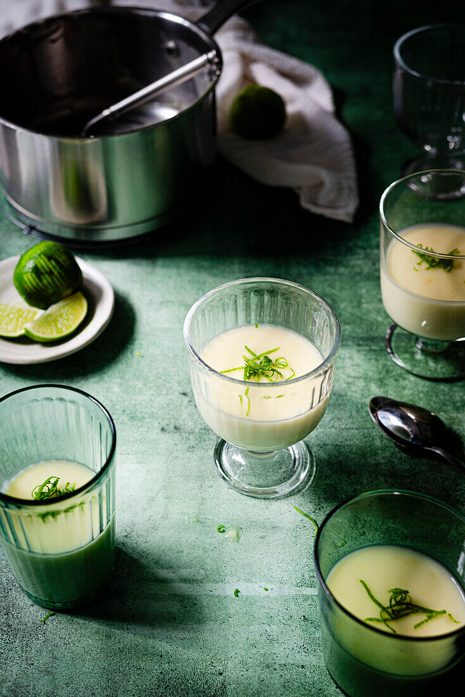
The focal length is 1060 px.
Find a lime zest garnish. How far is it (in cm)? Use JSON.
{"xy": [401, 608], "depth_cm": 49.7}
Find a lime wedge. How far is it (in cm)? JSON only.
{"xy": [58, 319], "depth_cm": 65.8}
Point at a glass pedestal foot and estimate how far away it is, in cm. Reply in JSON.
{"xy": [265, 469], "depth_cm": 59.7}
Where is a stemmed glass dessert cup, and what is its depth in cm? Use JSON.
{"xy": [263, 403], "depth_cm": 53.6}
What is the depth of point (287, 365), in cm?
57.2
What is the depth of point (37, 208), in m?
0.723
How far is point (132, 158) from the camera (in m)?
0.689
